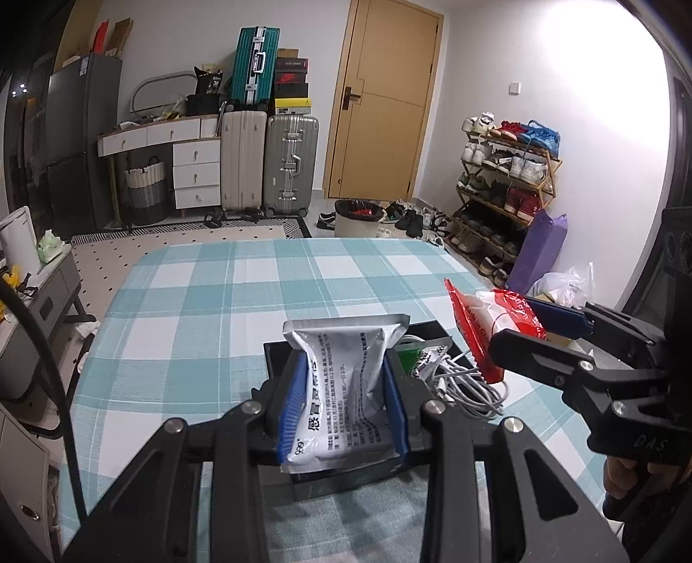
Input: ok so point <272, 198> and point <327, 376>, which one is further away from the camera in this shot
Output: point <272, 198>
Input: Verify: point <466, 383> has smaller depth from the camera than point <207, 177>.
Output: Yes
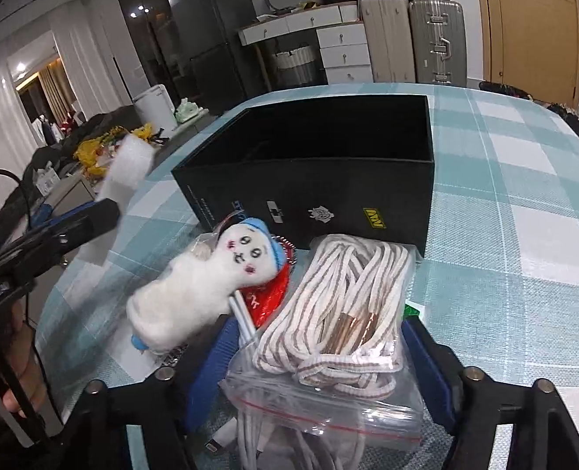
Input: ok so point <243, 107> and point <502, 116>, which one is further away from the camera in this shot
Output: point <243, 107>
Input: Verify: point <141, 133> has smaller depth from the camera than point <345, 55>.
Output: Yes
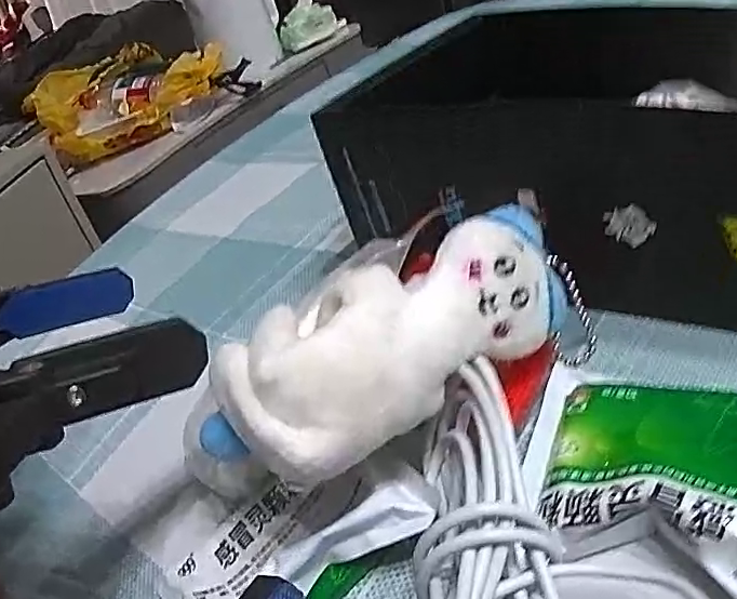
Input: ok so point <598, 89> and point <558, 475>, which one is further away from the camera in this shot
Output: point <598, 89>
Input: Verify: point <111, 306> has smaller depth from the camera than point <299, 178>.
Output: Yes
